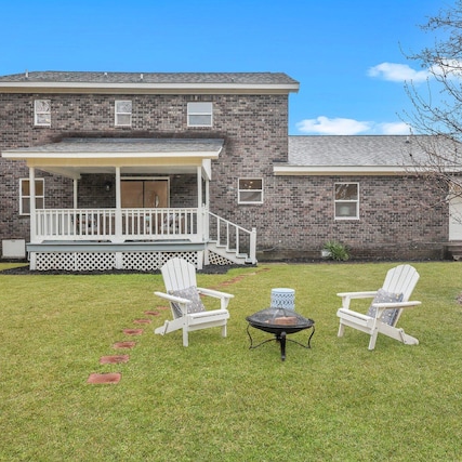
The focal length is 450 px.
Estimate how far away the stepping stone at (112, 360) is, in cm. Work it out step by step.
Endpoints: (99, 360), (129, 358)
Physical span ~ 32.3 cm
Span in pixels = sqrt((129 - 99)**2 + (360 - 358)**2) = 30 px
Distance = focal length * physical span / span in pixels = 450 * 32.3 / 30 = 484.5 cm
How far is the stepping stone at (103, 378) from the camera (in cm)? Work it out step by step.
Endpoints: (87, 379), (121, 378)
Physical span ~ 32.5 cm
Span in pixels = sqrt((121 - 87)**2 + (379 - 378)**2) = 34 px
Distance = focal length * physical span / span in pixels = 450 * 32.5 / 34 = 430.1 cm
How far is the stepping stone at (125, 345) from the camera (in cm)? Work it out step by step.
Endpoints: (113, 345), (135, 345)
Physical span ~ 26.0 cm
Span in pixels = 135 - 113 = 22 px
Distance = focal length * physical span / span in pixels = 450 * 26.0 / 22 = 531.8 cm
